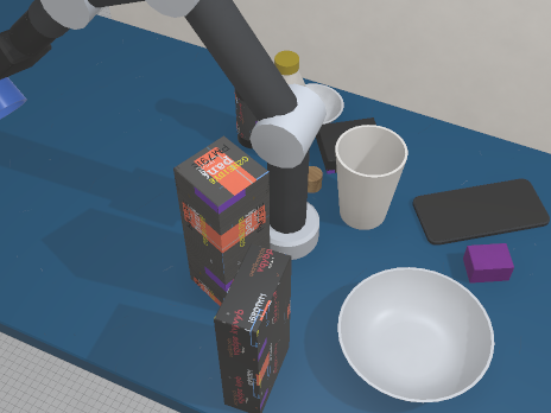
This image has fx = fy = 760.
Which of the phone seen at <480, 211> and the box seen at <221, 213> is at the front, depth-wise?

The box

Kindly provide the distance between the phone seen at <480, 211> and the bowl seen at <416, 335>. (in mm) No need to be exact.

About 203 mm

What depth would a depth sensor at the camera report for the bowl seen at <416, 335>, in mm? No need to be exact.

About 852 mm

